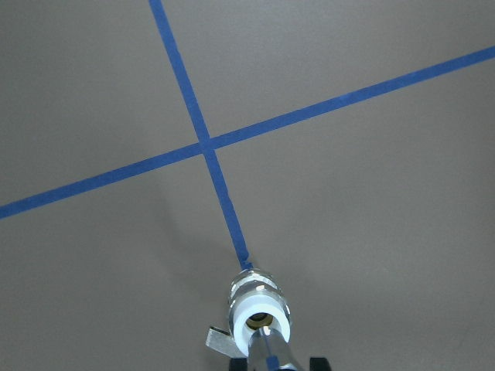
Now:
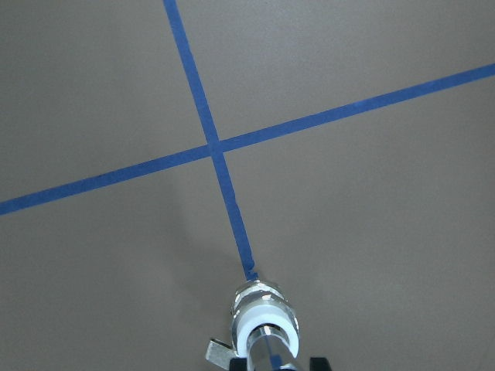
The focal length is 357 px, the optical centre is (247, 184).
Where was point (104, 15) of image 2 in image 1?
[92, 17]
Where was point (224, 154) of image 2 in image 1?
[216, 151]
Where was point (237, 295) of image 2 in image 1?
[233, 285]
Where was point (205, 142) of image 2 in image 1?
[196, 140]
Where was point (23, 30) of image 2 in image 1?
[12, 36]
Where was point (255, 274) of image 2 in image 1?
[250, 264]
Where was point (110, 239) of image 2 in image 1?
[109, 237]
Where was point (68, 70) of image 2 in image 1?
[59, 74]
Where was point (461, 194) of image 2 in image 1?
[443, 180]
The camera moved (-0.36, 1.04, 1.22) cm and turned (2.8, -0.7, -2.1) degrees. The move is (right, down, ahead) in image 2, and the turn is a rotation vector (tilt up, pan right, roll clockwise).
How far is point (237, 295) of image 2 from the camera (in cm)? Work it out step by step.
Same point in image 1: (233, 285)
Lens distortion: small
With the camera's turn undone = (233, 285) rotated by (-2.8, 0.7, 2.1) degrees = (233, 304)
Parallax in y = 304 - 295 = 9 px, too small to triangulate
Estimated depth ~ 26.8 cm
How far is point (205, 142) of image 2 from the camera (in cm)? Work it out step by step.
Same point in image 1: (196, 140)
Lens distortion: small
With the camera's turn undone = (196, 140) rotated by (-2.8, 0.7, 2.1) degrees = (202, 156)
Parallax in y = 156 - 142 = 14 px
Pixels from centre = 156 - 184 = -28 px
Depth = (focal length * move down - pixels from centre * move ahead) / parallax = (357 * 1.04 - (-28) * 1.22) / 14 = (371.28 - (-34.16)) / 14 = 405.44 / 14 = 29.0 cm
